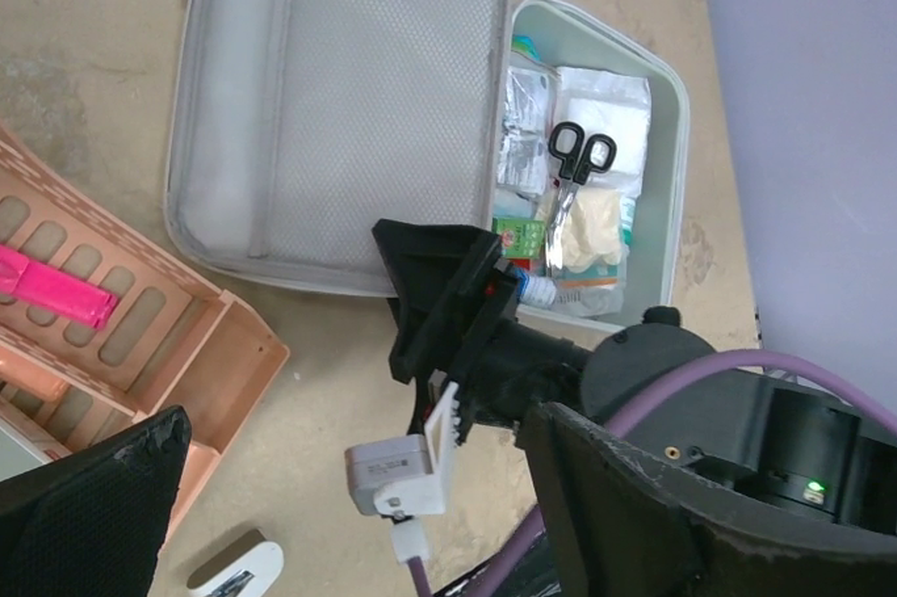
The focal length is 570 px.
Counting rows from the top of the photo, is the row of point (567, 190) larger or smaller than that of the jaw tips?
Smaller
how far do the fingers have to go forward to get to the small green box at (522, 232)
Around 30.7 centimetres
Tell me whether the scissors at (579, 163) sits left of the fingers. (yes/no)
No
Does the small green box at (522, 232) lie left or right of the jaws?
Right
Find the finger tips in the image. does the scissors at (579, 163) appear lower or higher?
Higher
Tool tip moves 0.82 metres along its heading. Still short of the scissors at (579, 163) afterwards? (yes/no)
No
